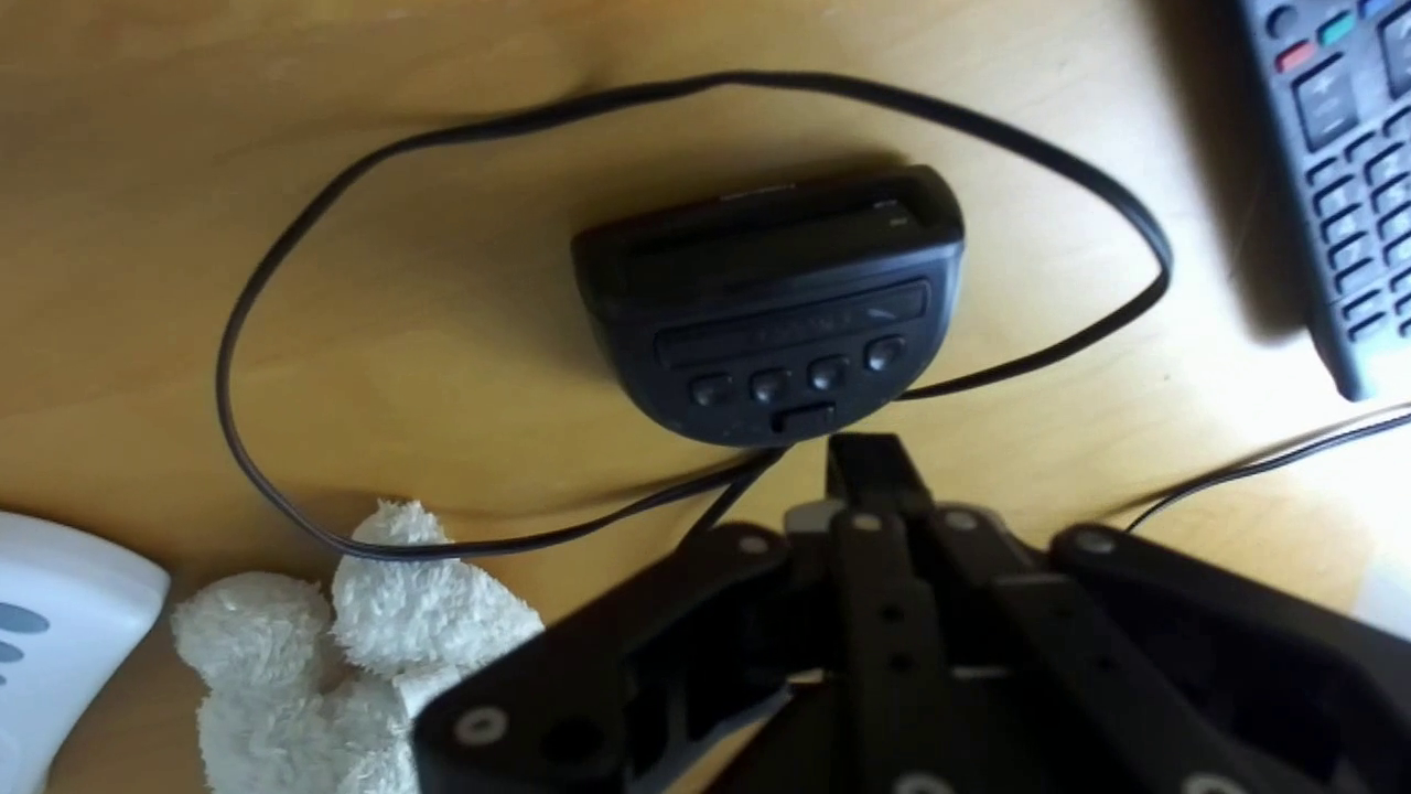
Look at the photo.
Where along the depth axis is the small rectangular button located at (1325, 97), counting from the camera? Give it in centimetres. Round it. 21cm.
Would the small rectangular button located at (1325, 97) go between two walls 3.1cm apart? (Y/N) Y.
